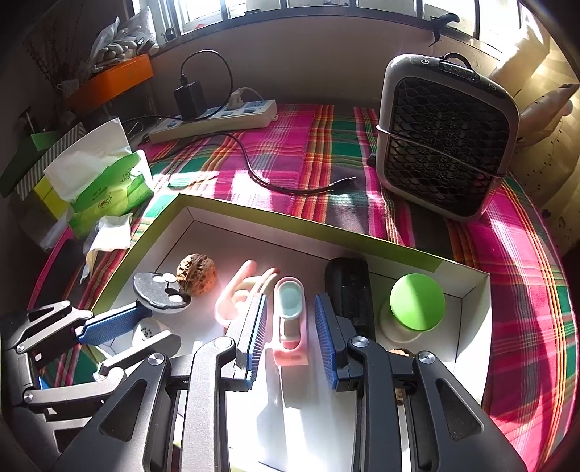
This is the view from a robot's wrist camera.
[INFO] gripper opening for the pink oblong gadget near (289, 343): 18 mm
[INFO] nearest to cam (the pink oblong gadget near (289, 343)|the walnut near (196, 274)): The pink oblong gadget
